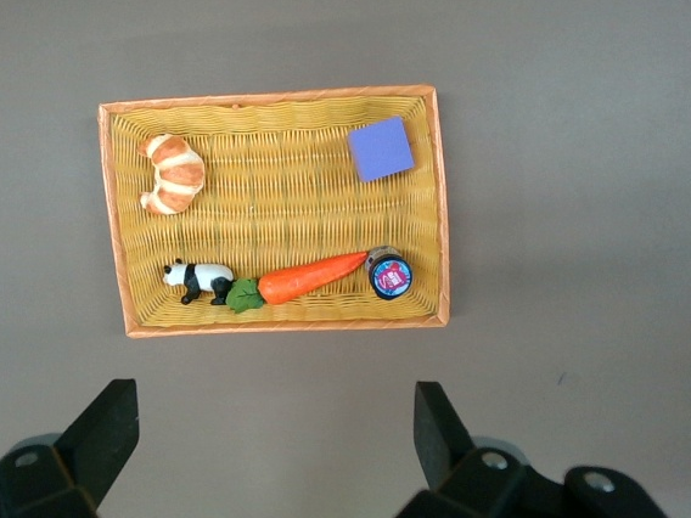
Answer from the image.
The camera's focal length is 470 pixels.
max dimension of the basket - 40 cm.
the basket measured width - 28 cm.
